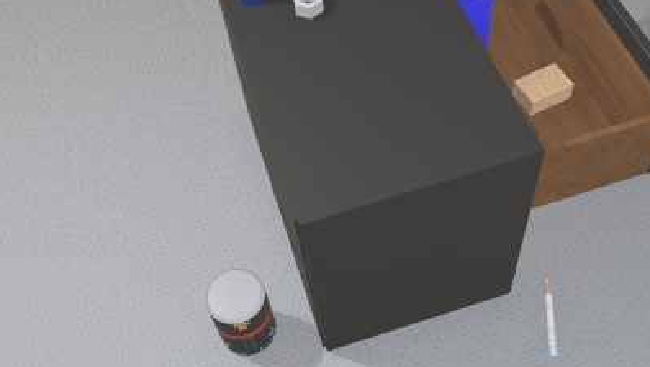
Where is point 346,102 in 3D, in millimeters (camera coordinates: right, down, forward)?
(23, -86, 849)

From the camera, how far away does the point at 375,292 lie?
0.939 metres

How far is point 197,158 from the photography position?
122.9 centimetres

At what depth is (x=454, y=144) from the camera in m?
0.806

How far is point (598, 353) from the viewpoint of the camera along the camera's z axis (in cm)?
100.6

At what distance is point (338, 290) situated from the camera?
0.906m

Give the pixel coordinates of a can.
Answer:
(241,312)

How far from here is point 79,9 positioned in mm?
1436

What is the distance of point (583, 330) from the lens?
102.5cm

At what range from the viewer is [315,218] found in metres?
0.772

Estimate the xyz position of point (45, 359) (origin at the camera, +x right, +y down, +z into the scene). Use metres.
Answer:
(-0.373, 0.235, 1.066)
